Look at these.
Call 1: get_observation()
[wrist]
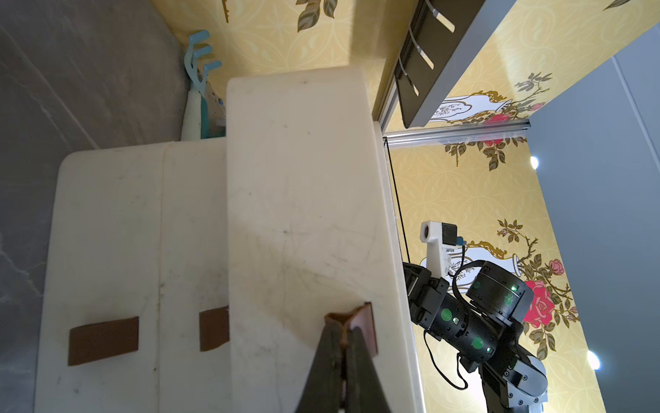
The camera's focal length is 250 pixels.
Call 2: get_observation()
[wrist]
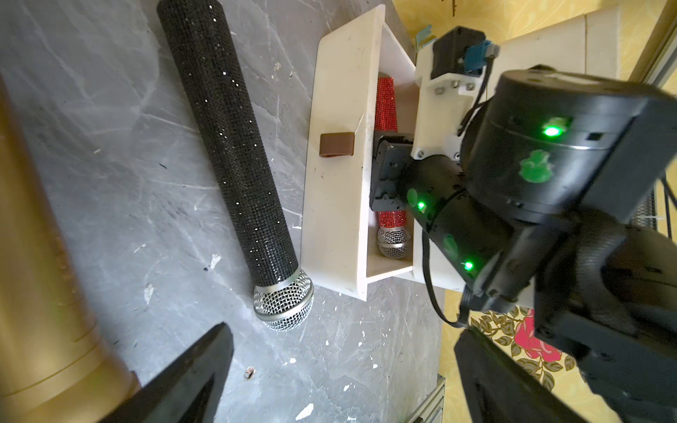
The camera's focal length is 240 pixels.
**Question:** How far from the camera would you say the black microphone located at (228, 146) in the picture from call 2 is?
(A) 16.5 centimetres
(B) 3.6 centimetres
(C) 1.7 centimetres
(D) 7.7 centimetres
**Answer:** A

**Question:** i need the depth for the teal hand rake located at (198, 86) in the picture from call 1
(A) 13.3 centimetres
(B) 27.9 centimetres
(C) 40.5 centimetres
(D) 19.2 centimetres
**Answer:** C

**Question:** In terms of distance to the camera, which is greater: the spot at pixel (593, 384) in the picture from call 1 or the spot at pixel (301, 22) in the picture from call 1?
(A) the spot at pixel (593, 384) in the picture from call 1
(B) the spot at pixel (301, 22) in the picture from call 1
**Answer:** A

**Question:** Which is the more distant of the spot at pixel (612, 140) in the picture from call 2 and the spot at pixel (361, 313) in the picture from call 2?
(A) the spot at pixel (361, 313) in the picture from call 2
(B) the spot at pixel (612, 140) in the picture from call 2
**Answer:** A

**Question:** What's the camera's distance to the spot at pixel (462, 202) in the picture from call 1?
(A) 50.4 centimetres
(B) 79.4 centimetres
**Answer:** B

